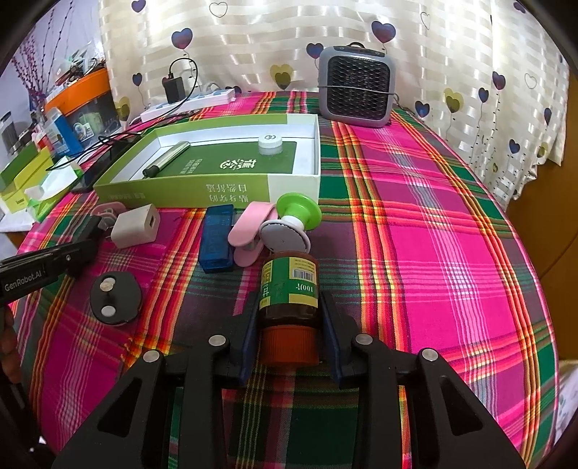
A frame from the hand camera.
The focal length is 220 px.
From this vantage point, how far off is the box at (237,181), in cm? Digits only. 15.8
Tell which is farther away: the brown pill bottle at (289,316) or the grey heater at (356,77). grey heater
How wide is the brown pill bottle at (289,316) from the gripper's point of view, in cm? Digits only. 2.7
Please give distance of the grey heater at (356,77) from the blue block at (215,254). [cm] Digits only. 30.6
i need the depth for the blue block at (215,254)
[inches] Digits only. 5.3
